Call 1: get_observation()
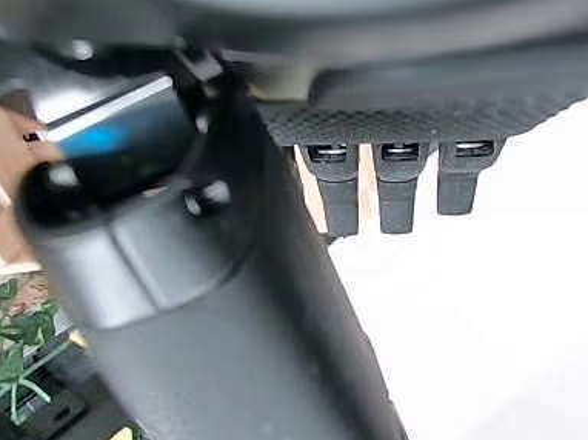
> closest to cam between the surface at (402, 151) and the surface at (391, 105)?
The surface at (391, 105)
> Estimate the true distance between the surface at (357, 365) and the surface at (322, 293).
0.5 in
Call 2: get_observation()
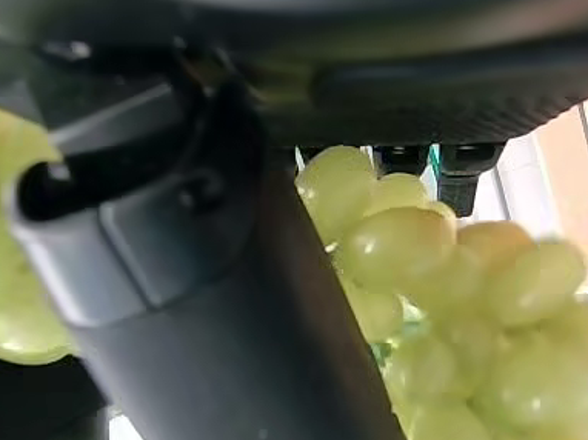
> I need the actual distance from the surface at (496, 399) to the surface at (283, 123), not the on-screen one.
3.3 in
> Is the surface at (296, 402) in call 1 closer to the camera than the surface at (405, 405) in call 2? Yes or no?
Yes
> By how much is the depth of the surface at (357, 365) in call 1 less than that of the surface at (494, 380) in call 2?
1.5 in
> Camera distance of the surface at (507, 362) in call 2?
4.1 in
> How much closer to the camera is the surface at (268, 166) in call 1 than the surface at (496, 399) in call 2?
1.7 in
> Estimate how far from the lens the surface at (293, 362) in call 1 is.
2.3 in
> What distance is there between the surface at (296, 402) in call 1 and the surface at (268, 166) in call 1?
1.2 in
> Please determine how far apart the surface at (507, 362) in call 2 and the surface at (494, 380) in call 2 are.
0.2 in
